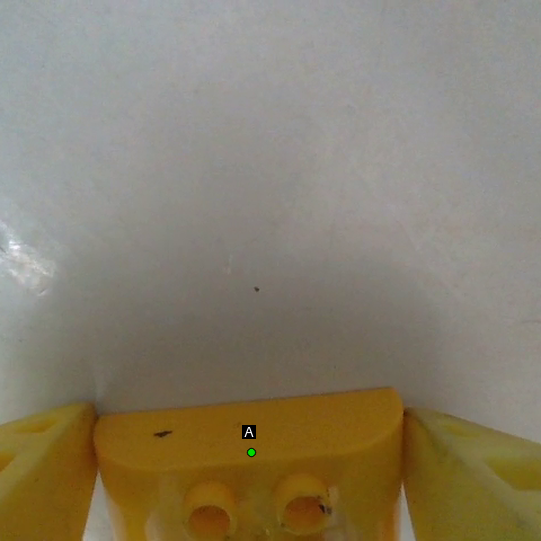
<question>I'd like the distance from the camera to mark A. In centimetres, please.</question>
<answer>7.9 centimeters</answer>
